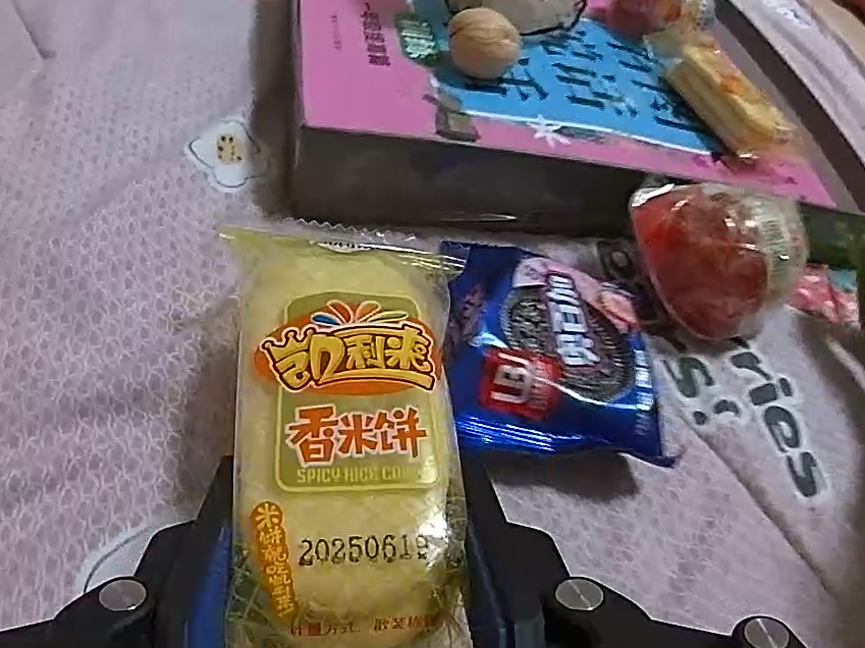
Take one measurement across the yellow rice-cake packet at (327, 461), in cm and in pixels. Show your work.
Physical span ≈ 3.9 cm
Endpoints: (235, 462), (456, 461)
Span in the image = √((456 - 235)² + (462 - 461)²) = 221 px
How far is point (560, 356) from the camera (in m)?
0.161
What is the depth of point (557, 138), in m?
0.253
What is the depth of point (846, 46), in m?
0.459
